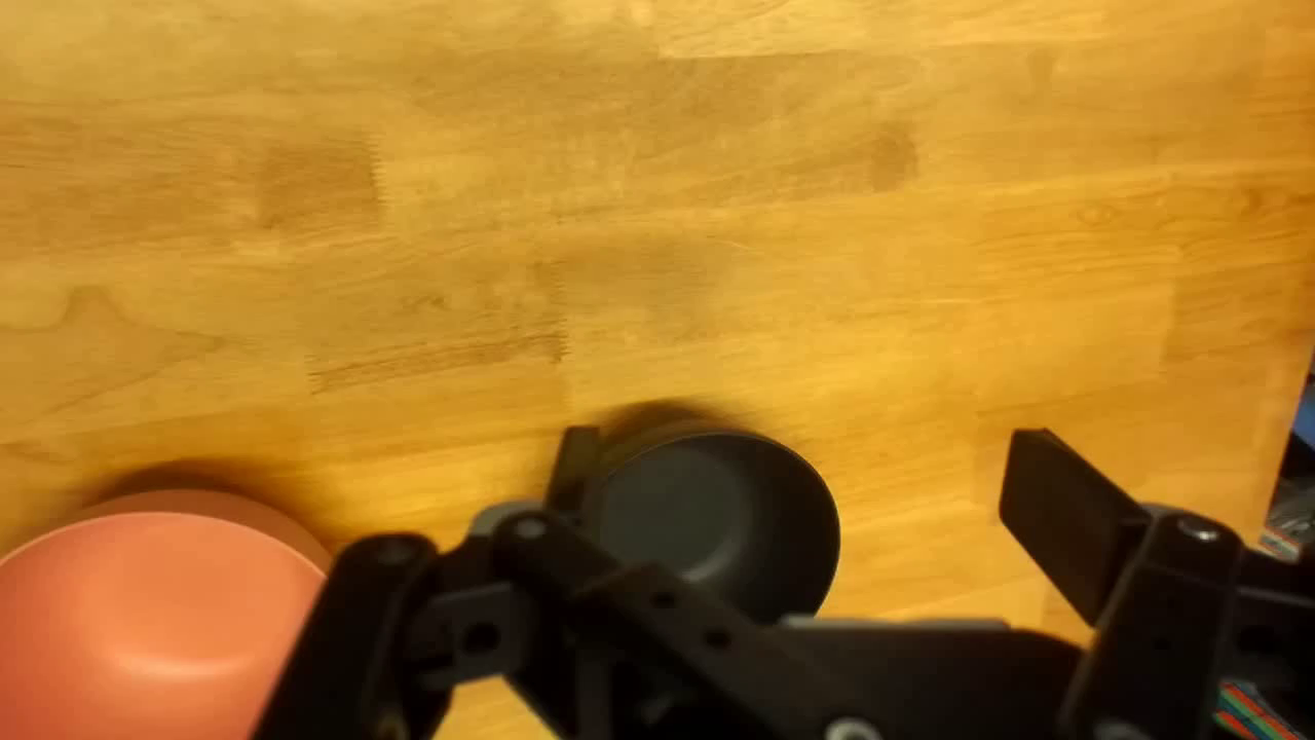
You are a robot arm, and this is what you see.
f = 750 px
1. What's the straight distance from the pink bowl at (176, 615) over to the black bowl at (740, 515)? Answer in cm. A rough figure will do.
Roughly 32 cm
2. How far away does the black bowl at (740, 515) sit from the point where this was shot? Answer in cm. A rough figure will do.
Roughly 48 cm
